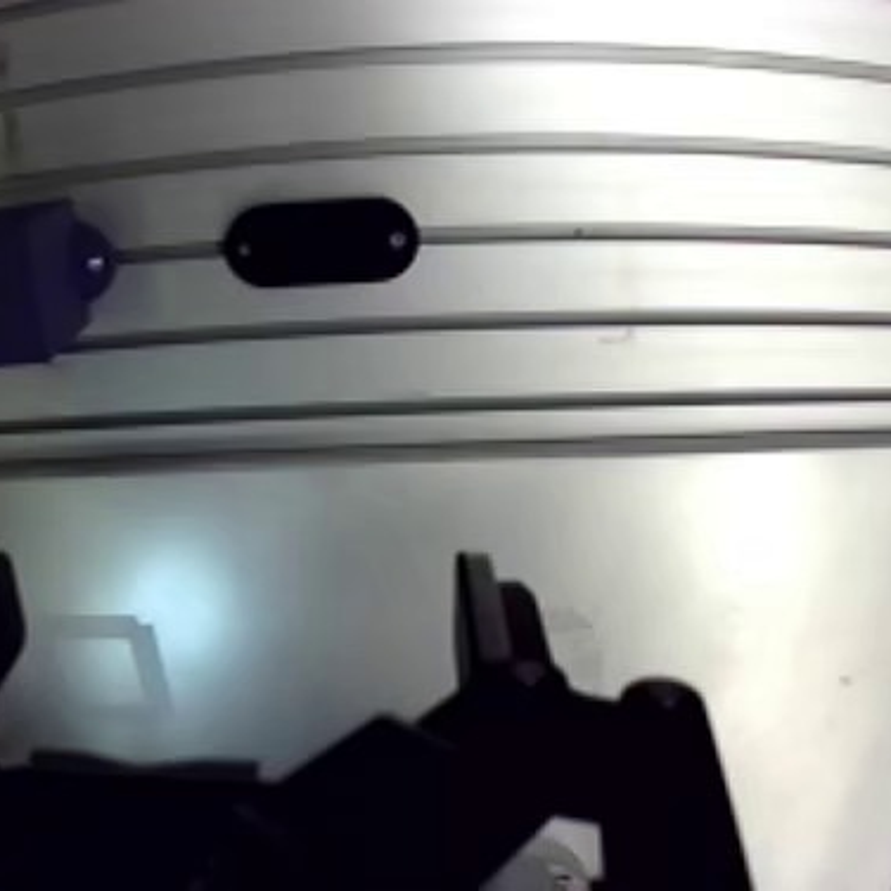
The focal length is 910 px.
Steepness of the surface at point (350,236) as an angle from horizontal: 8 degrees
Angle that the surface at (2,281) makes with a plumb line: 89 degrees
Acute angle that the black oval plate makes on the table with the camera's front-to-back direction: 85 degrees
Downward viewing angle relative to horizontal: 68 degrees
